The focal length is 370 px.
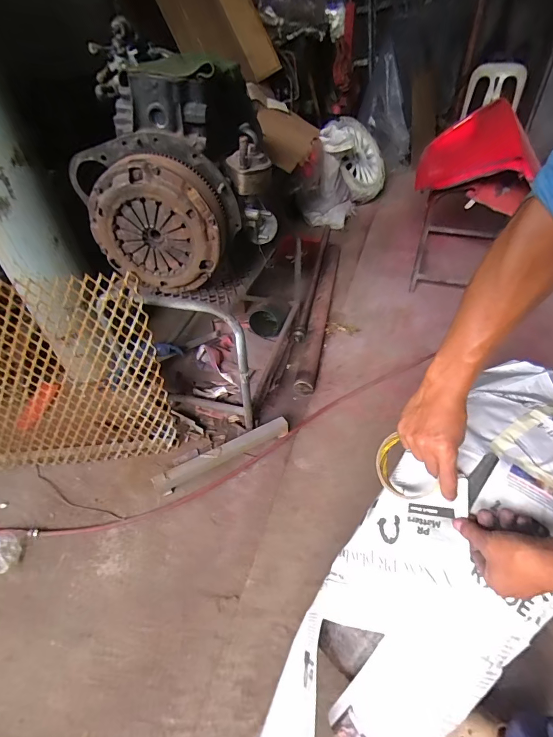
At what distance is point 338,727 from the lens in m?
0.48

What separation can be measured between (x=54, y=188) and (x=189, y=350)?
2.631 feet

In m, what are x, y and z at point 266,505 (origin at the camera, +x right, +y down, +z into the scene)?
(-0.030, 0.411, 1.101)

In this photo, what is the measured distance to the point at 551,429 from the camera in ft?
1.69

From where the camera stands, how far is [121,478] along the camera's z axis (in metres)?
1.20

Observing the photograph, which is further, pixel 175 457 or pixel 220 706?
pixel 175 457

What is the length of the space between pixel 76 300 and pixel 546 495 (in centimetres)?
98.8

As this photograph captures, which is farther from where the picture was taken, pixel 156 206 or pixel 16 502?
pixel 16 502

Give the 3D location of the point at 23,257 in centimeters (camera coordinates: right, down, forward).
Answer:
(-76.7, -33.8, 111.4)

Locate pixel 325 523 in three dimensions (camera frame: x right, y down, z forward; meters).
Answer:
(0.140, 0.441, 1.042)

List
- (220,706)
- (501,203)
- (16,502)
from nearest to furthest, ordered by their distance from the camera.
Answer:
(220,706), (16,502), (501,203)

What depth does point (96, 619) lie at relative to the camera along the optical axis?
2.991 ft

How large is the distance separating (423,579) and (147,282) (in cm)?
83.8

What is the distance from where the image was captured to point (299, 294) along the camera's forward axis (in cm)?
178.1

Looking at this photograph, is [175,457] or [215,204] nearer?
[215,204]

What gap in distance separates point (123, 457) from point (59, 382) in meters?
0.34

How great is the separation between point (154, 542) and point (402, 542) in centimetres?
81.8

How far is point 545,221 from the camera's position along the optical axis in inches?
12.79

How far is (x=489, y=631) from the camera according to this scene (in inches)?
16.02

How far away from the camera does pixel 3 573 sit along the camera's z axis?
98.6 cm

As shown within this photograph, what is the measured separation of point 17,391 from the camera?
1.05 meters

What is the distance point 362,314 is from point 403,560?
1.55 metres

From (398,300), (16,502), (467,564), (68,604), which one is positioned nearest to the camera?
(467,564)
